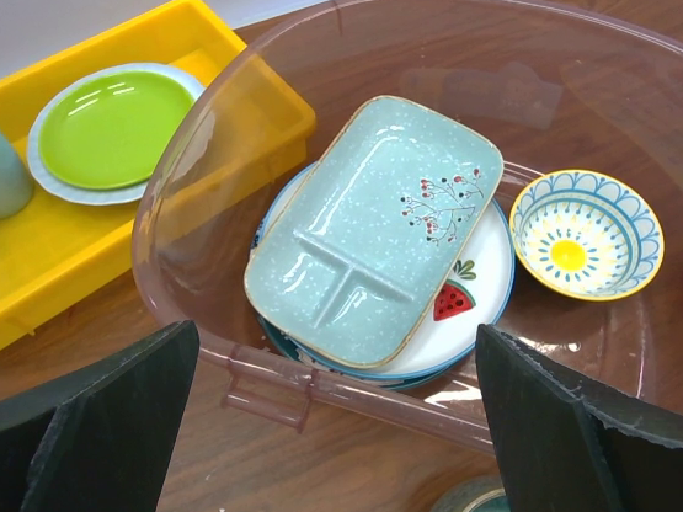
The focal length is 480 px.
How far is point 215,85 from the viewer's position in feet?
1.103

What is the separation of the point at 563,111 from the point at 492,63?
7.8 cm

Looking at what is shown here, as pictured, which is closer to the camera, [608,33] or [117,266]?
[608,33]

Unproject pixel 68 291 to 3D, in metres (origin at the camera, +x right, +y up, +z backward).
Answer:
(-0.228, -0.029, -0.408)

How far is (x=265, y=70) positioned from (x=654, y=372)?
0.397 metres

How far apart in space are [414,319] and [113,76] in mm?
399

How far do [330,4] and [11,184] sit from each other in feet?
1.109

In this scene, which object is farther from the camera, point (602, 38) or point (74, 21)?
point (74, 21)

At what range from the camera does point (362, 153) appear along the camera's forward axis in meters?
0.403

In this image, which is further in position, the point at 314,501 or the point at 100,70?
the point at 100,70

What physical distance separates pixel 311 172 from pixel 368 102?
0.263 feet

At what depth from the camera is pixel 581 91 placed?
15.57 inches

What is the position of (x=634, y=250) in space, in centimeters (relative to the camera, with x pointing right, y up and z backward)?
(24.9, 0.5, -39.4)

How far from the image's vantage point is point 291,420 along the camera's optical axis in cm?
24.2

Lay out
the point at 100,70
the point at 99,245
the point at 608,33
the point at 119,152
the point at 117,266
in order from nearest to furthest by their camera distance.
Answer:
the point at 608,33 → the point at 99,245 → the point at 117,266 → the point at 119,152 → the point at 100,70

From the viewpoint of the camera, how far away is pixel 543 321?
40.9 cm

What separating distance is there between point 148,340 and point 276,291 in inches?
9.54

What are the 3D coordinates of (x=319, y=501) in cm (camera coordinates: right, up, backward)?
(-1.6, -18.2, -35.5)

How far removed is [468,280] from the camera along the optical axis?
1.251ft

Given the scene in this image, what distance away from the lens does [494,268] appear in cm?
38.1

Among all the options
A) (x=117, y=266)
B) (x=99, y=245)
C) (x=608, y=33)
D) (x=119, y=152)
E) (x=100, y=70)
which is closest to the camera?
(x=608, y=33)

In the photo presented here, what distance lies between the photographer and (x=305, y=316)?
1.185ft

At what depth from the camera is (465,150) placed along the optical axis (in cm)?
39.4
